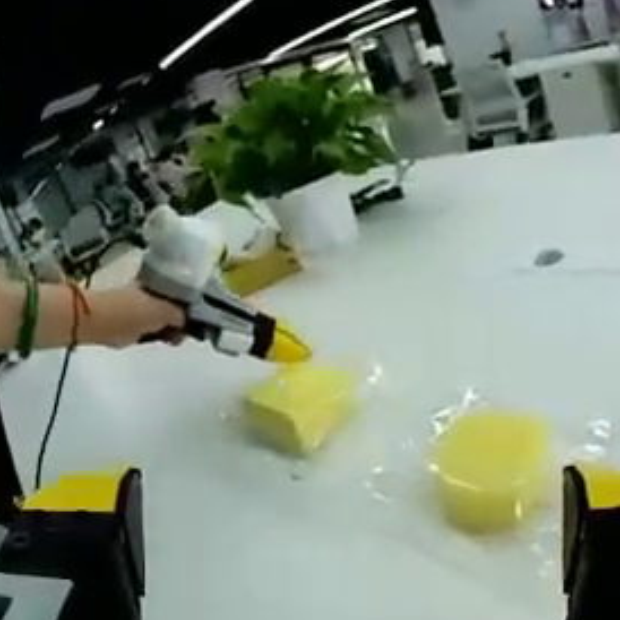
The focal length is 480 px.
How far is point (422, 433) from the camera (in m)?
0.362
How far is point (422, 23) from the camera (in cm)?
491.9
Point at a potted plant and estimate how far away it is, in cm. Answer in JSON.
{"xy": [286, 148], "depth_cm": 74.5}
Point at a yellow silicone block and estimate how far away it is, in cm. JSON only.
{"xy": [492, 453], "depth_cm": 26.7}
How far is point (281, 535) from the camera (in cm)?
30.6
